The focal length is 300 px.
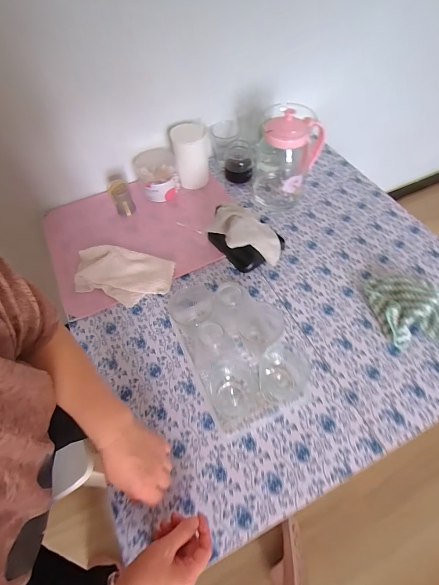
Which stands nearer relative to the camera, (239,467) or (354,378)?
(239,467)

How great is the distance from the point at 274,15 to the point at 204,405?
0.670 meters

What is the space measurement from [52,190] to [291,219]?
537 mm

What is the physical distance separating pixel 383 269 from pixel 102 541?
1.034 metres

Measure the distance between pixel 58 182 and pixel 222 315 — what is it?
0.454 meters

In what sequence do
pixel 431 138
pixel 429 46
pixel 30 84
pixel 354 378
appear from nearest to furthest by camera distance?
pixel 30 84
pixel 354 378
pixel 429 46
pixel 431 138

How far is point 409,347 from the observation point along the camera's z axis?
0.531 m

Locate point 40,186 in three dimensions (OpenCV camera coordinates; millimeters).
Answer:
(-377, -224, 639)

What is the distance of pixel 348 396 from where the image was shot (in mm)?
498

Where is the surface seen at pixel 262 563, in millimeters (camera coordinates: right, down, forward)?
(114, 716, 801)

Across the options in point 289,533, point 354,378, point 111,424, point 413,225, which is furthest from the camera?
point 289,533

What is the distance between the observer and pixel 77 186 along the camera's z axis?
0.688m

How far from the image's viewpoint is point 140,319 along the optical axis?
0.585 m

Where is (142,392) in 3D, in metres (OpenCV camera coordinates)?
(-0.130, 0.170, 0.514)

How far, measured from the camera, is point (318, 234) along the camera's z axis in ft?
2.238

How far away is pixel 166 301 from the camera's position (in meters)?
0.602

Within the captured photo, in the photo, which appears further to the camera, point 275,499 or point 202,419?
point 202,419

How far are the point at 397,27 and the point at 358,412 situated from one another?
96.8 centimetres

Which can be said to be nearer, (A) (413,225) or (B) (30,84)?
(B) (30,84)

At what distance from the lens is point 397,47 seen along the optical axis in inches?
33.55

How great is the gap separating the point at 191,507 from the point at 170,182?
2.060ft

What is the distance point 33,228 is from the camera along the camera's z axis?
730 mm

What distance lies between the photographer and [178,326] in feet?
1.869
